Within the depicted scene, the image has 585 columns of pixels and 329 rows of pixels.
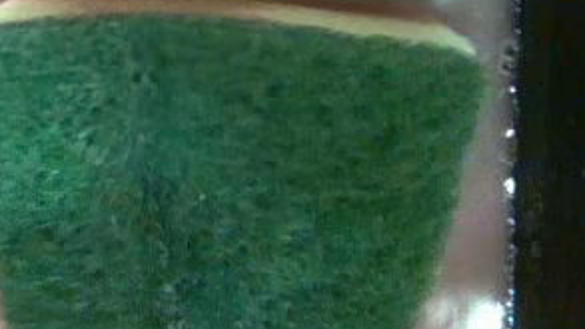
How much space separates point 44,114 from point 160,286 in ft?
0.08

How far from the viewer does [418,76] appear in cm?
6.9

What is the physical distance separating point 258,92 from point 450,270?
0.174ft

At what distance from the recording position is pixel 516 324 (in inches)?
4.28

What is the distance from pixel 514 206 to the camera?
10.2 cm

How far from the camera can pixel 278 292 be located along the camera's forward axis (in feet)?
0.25

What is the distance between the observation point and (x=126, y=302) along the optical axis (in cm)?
7.4

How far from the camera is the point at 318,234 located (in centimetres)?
7.3

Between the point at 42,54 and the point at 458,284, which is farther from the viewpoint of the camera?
the point at 458,284

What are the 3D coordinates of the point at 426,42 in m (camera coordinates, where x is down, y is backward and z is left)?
(-0.012, -0.068, -0.013)

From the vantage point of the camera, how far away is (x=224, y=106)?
67mm

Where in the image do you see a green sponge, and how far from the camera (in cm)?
(222, 218), 7.1 cm

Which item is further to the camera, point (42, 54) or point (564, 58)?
point (564, 58)

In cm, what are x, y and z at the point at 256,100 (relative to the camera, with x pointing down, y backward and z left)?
(-0.7, -6.8, 0.4)

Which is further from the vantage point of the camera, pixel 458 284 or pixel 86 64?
pixel 458 284

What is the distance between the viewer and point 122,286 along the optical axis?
73 millimetres
